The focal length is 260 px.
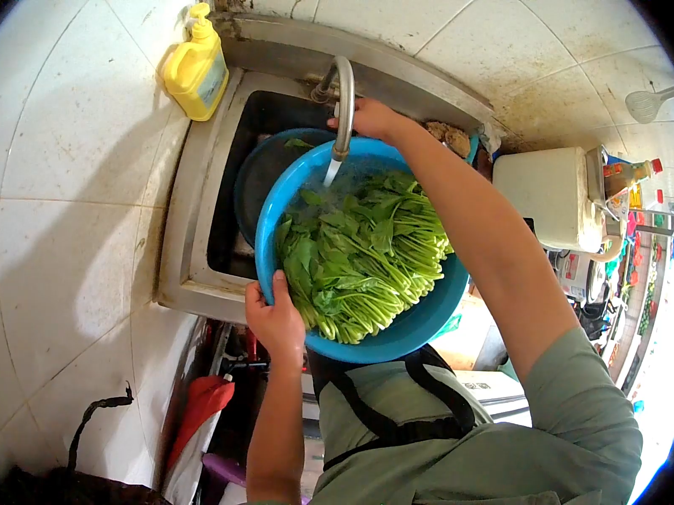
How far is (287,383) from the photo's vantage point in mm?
346

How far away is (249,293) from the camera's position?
1.233 ft

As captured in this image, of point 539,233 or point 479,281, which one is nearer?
point 479,281

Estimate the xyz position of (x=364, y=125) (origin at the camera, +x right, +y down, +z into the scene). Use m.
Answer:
(0.048, -0.210, 0.391)

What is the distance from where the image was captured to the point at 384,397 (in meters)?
0.37

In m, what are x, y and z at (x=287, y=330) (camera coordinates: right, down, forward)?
(-0.069, 0.111, 0.353)

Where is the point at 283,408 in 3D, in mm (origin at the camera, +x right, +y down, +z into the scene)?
(-80, 241, 340)

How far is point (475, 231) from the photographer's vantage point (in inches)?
10.33

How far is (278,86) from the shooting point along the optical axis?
1.529 ft

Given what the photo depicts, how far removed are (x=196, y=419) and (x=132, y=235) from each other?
0.62 meters

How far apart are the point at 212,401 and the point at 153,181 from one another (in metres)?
0.67

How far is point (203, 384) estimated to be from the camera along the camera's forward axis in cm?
72.8

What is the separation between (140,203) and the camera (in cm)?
32.9

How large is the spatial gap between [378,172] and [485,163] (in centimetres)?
36.7

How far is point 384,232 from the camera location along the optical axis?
0.40 meters

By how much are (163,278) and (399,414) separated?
19.83 inches

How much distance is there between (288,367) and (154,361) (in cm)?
40.9

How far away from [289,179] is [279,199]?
0.121ft

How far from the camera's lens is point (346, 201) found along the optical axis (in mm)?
453
